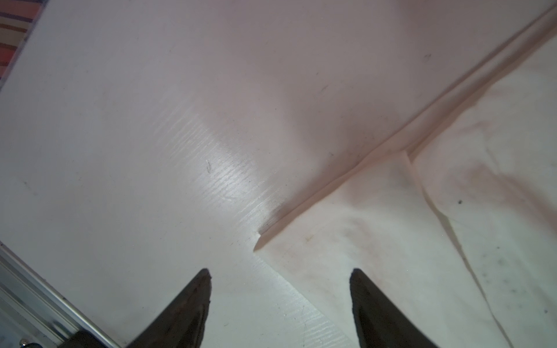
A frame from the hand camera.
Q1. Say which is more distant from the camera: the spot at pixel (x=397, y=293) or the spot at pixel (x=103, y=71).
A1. the spot at pixel (x=397, y=293)

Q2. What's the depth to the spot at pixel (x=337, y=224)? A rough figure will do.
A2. 135 millimetres

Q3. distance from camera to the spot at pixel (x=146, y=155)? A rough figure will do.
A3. 137 millimetres

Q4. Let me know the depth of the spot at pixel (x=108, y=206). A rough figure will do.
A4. 152 millimetres

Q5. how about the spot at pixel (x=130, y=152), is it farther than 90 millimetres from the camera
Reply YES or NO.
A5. YES

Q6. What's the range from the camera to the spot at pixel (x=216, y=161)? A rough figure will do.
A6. 133 millimetres

